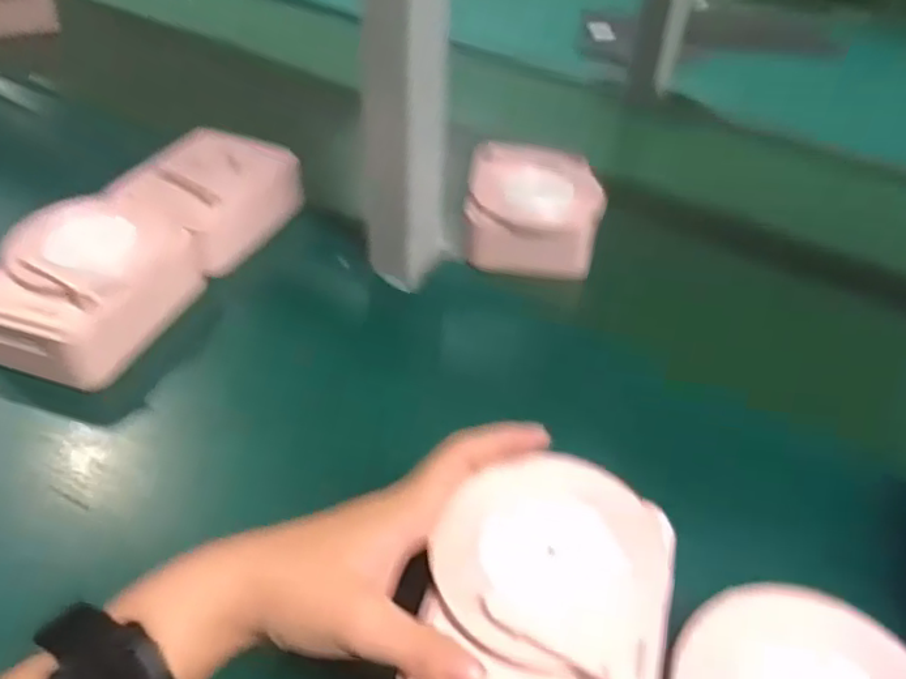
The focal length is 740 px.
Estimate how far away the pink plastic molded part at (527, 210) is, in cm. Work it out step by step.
Opposite edges: (464, 209), (605, 209)
Real size ≈ 11.3 cm
Apparent size = 605 - 464 = 141 px
Depth = focal length * real size / apparent size = 740 * 11.3 / 141 = 59.3 cm
